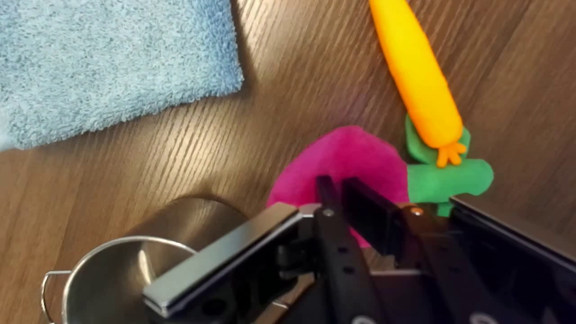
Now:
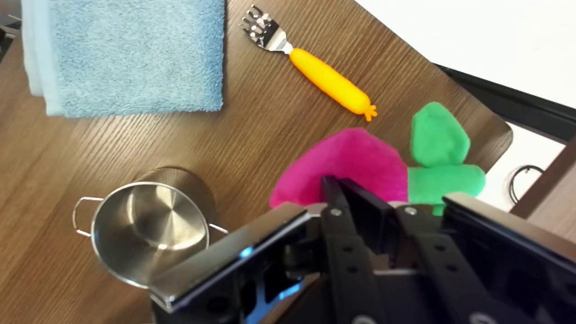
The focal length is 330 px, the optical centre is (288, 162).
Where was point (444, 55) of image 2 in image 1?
out of view
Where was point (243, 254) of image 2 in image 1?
on the gripper
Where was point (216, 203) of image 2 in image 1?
hidden
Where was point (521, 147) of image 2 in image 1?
out of view
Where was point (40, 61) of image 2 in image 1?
out of view
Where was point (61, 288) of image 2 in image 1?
out of view
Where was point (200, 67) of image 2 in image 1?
[189, 19]
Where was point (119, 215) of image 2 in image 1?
[124, 283]
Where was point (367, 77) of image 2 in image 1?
out of view
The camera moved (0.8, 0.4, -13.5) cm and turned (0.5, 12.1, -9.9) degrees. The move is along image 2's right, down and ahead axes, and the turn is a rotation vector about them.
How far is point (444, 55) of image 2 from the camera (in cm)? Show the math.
Same point in image 1: out of view, so can't triangulate
Depth: about 99.1 cm
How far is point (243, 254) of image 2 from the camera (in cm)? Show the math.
Same point in image 1: it moves with the camera, so can't triangulate
Depth: about 9.6 cm
